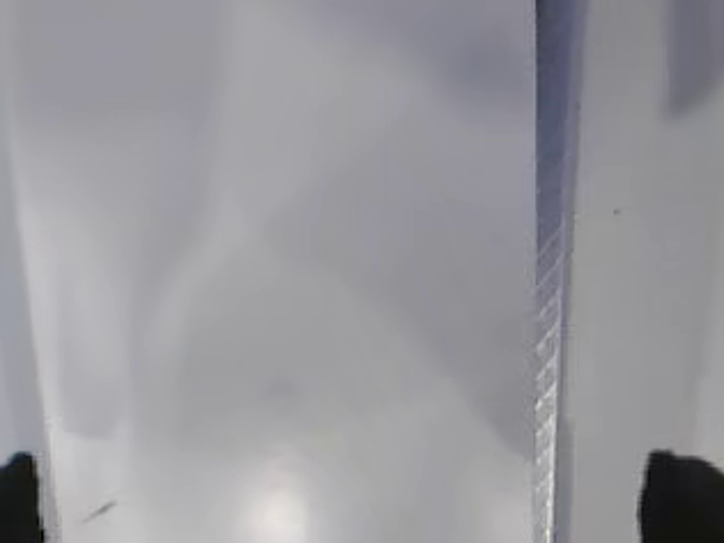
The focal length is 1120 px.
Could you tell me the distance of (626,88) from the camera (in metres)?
0.165

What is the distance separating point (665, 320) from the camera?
0.584 ft

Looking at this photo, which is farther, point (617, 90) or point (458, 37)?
point (617, 90)

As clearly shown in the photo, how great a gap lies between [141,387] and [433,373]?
35 millimetres

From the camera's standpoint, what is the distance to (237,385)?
0.135 meters

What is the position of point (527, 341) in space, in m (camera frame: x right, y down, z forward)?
(0.019, 0.008, 0.133)

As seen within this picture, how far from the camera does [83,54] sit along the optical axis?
128 mm

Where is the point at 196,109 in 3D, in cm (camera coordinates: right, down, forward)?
(-1.9, -1.8, 12.8)

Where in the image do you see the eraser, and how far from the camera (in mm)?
(281,343), 133 mm

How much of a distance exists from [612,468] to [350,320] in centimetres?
7.5

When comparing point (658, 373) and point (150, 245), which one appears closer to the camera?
point (150, 245)

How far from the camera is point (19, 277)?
166mm

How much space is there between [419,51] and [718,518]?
59mm

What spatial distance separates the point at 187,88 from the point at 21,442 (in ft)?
0.247

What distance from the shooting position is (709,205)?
171mm

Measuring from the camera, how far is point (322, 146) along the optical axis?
0.128 metres

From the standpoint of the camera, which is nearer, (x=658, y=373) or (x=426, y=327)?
(x=426, y=327)

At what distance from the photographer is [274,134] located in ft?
0.421

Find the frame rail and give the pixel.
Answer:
(545, 366)
